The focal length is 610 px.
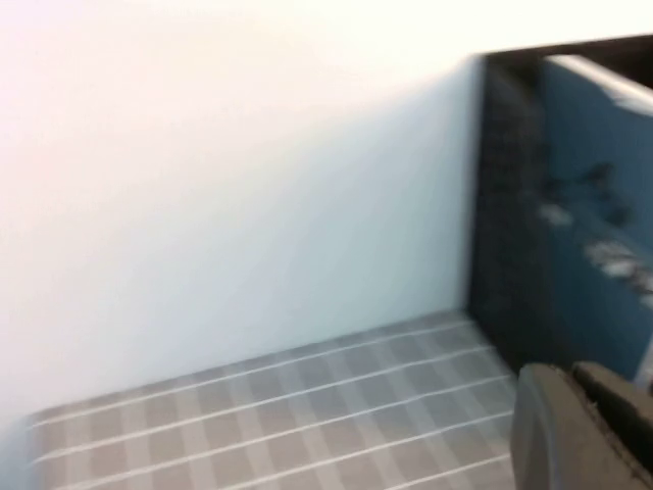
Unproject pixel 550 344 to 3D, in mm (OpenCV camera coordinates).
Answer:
(205, 82, 558)

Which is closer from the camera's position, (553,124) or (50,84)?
(50,84)

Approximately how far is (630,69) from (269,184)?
329 mm

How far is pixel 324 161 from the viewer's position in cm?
53.2

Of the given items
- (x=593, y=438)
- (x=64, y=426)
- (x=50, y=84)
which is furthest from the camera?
(x=64, y=426)

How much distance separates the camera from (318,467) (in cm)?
52.5

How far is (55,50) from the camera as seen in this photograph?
420 millimetres

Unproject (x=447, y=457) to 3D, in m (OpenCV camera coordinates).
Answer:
(0.106, 0.174, 0.527)

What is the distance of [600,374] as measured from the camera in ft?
0.346

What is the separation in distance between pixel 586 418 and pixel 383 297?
1.849ft

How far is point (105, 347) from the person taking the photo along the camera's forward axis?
0.574 m

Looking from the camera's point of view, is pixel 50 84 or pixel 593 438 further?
pixel 50 84

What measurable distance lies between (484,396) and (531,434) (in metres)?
0.507

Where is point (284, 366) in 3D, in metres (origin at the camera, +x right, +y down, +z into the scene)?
(-0.039, 0.116, 0.629)

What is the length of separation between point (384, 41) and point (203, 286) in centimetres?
26.6

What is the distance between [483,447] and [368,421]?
0.334 feet

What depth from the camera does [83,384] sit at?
59.0cm

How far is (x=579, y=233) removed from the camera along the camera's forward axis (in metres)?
0.496

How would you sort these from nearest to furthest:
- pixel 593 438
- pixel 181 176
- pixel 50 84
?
pixel 593 438, pixel 50 84, pixel 181 176

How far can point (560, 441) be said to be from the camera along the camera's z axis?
0.270 feet

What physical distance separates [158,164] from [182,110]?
49 mm

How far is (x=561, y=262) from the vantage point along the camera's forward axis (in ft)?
1.714

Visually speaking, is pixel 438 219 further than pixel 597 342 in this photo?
Yes
